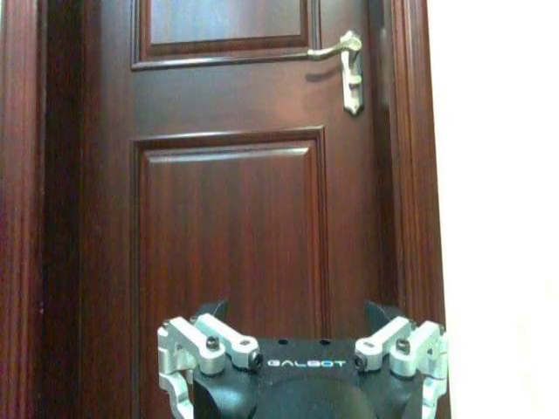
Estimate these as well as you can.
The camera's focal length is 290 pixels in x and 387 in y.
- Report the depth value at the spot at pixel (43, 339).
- 21.8 in
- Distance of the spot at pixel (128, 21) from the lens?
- 26.8 in
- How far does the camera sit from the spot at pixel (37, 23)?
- 22.5 in
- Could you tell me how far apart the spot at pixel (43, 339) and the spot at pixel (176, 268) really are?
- 10.3 in
